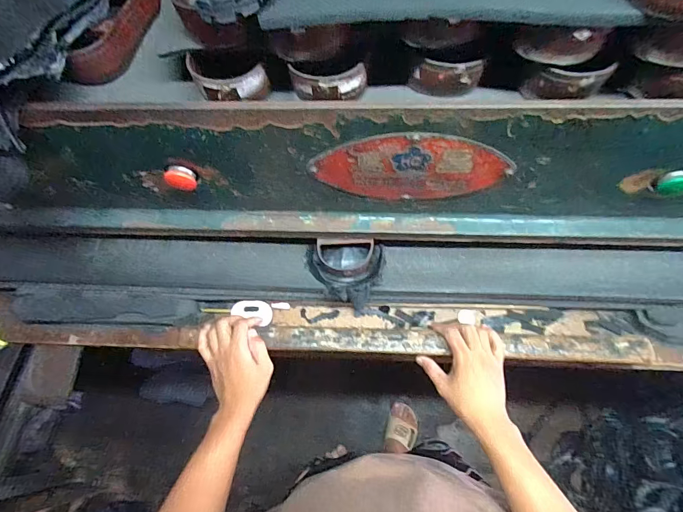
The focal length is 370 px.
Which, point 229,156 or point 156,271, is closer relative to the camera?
point 229,156

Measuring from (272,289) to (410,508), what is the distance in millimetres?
357

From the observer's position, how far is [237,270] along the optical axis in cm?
60.8

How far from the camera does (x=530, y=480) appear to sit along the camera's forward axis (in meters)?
0.43

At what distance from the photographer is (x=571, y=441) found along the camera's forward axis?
4.268ft

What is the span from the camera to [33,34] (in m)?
0.35

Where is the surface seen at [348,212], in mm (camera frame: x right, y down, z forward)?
(10, -64, 548)

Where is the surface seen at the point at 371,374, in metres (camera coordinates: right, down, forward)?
(0.119, 0.475, 1.503)

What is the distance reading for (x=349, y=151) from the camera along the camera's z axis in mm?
420

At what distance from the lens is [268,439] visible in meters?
1.40

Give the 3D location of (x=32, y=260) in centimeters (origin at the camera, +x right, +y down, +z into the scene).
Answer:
(-50.4, 0.7, 61.7)

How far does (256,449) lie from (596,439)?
1.20m

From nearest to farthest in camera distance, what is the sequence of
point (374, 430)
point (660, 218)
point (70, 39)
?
point (70, 39)
point (660, 218)
point (374, 430)

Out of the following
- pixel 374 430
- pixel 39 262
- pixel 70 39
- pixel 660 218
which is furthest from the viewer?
pixel 374 430

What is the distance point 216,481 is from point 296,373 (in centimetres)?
108.4

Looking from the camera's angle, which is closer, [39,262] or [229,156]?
[229,156]

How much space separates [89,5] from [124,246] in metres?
0.34

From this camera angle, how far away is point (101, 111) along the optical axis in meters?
0.39

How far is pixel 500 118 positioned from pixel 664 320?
0.45 meters

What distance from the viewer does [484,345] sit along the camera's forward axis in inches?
20.93

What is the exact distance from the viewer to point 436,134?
1.271ft

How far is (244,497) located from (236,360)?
3.396 feet
